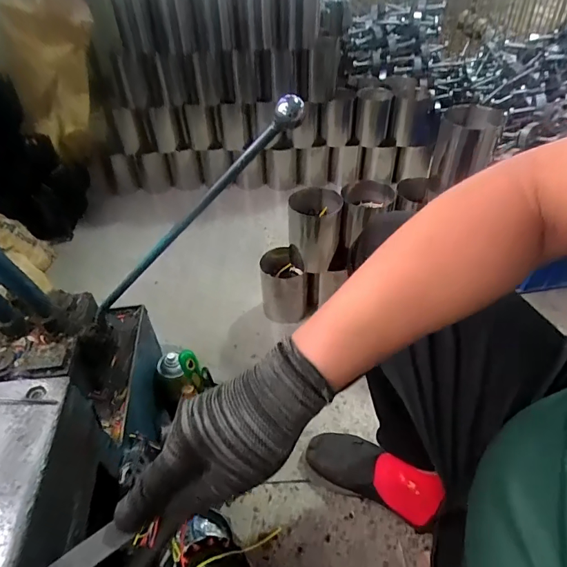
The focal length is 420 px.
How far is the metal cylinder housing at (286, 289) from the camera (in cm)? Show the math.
Opposite edges: (281, 246), (286, 324)
Physical size ≈ 19.6 cm
Apparent size = √((286 - 281)² + (324 - 246)²) = 78 px
Depth = focal length × physical size / apparent size = 420 × 19.6 / 78 = 105.5 cm
